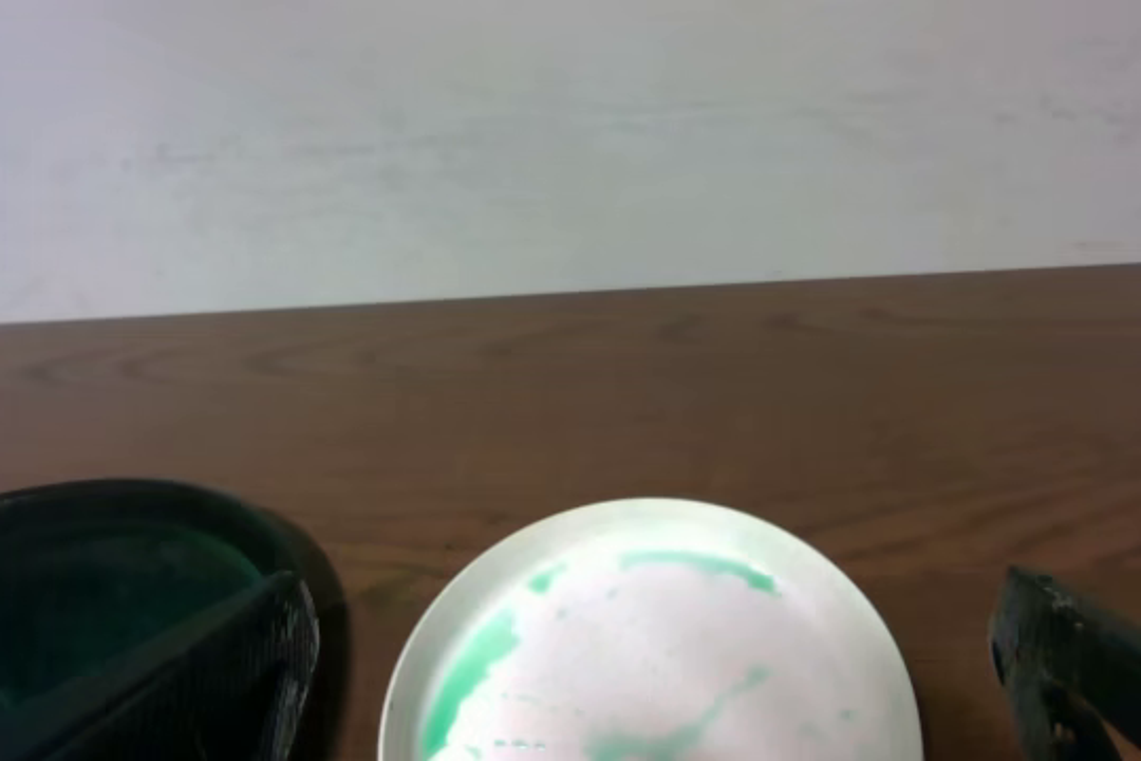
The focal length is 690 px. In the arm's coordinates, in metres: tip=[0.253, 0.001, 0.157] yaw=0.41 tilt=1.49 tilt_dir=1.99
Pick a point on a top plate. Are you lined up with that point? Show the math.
Top plate: at (653, 633)
Going straight down, the gripper lands: below the picture
Offset right in the picture ≈ -0.010 m
Offset up in the picture ≈ 0.131 m
Picture right, in the arm's axes = (cos(yaw), sin(yaw)) = (cos(0.41), sin(0.41)) = (0.917, 0.399)
Picture up, in the arm's axes = (-sin(yaw), cos(yaw)) = (-0.399, 0.917)
Move = offset right * picture right + offset up * picture up = -0.010 * (0.917, 0.399) + 0.131 * (-0.399, 0.917) = (-0.061, 0.116) m
New position = tip + move = (0.253, 0.001) + (-0.061, 0.116) = (0.192, 0.117) m
Length of the move = sqrt((-0.061)^2 + 0.116^2) = 0.131 m
Lined up (within 0.02 m)? 0.131 >= 0.02, so no
